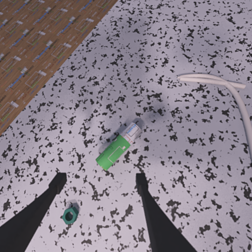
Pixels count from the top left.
Tell me the distance from the viewpoint to the spot at column 31, row 71. A rough figure will do. Say it as you would aloud.
=> One hundred twenty-nine centimetres
Depth estimate for the battery located at column 118, row 146, please. A rough figure will do. Say it as you would aloud.
=> Seventeen centimetres
Calculate the distance from the nut located at column 66, row 216 to the battery located at column 118, row 146. A rough figure will do. Say it as you would aloud.
=> Eleven centimetres
